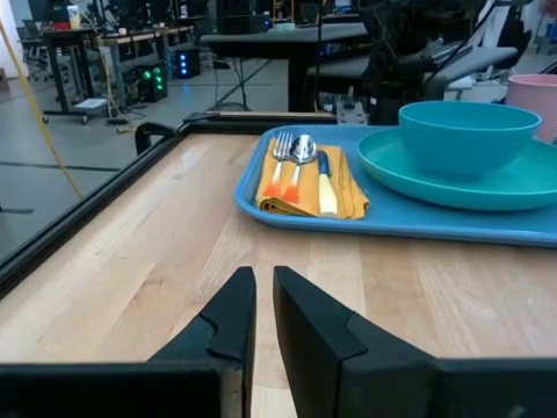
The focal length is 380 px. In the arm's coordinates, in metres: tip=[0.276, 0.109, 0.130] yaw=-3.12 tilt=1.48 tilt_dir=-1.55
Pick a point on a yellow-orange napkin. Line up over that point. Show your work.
Yellow-orange napkin: pixel (352, 197)
Spot straight below the gripper: below the image
Error right in the image ≈ 0.132 m
Error up in the image ≈ 0.310 m
Image right, in the arm's axes = (cos(yaw), sin(yaw)) = (cos(-3.12), sin(-3.12)) = (-1.000, -0.022)
Image up, in the arm's axes = (-sin(yaw), cos(yaw)) = (0.022, -1.000)
Move = error right · image right + error up · image up = 0.132 · (-1.000, -0.022) + 0.310 · (0.022, -1.000) = (-0.125, -0.313) m
Goal = tip + move = (0.276, 0.109) + (-0.125, -0.313) = (0.151, -0.204) m
Length of the move = √((-0.125)² + (-0.313)²) = 0.337 m
Lined up to begin with (within 0.02 m)? 0.337 ≥ 0.02, so no
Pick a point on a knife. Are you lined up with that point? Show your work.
Knife: pixel (328, 197)
Spot straight below the gripper: below the image
Error right in the image ≈ 0.104 m
Error up in the image ≈ 0.309 m
Image right, in the arm's axes = (cos(yaw), sin(yaw)) = (cos(-3.12), sin(-3.12)) = (-1.000, -0.022)
Image up, in the arm's axes = (-sin(yaw), cos(yaw)) = (0.022, -1.000)
Move = error right · image right + error up · image up = 0.104 · (-1.000, -0.022) + 0.309 · (0.022, -1.000) = (-0.097, -0.311) m
Goal = tip + move = (0.276, 0.109) + (-0.097, -0.311) = (0.179, -0.202) m
Length of the move = √((-0.097)² + (-0.311)²) = 0.326 m
Lined up (within 0.02 m)? 0.326 ≥ 0.02, so no
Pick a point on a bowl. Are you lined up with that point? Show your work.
Bowl: pixel (465, 137)
Spot straight below the gripper: below the image
Error right in the image ≈ 0.247 m
Error up in the image ≈ 0.305 m
Image right, in the arm's axes = (cos(yaw), sin(yaw)) = (cos(-3.12), sin(-3.12)) = (-1.000, -0.022)
Image up, in the arm's axes = (-sin(yaw), cos(yaw)) = (0.022, -1.000)
Move = error right · image right + error up · image up = 0.247 · (-1.000, -0.022) + 0.305 · (0.022, -1.000) = (-0.240, -0.310) m
Goal = tip + move = (0.276, 0.109) + (-0.240, -0.310) = (0.036, -0.201) m
Length of the move = √((-0.240)² + (-0.310)²) = 0.392 m
Lined up (within 0.02 m)? 0.392 ≥ 0.02, so no
